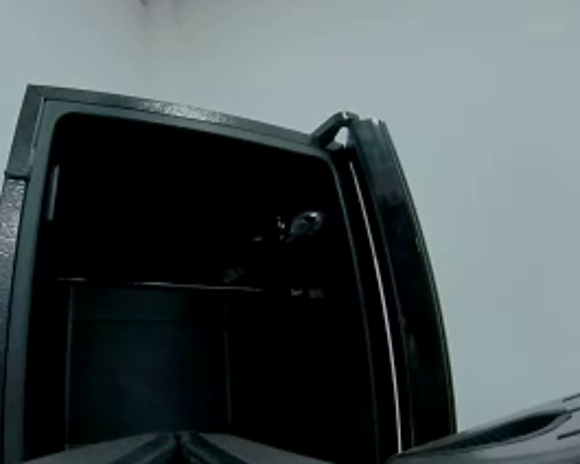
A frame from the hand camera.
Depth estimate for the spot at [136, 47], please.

1228 mm

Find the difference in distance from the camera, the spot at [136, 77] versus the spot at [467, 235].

197 mm

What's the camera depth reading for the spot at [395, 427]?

295 mm

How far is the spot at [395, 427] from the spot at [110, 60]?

1301 mm

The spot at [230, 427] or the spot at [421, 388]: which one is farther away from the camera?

the spot at [230, 427]

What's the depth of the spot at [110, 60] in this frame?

1010 mm

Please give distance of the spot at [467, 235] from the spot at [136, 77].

1278 mm

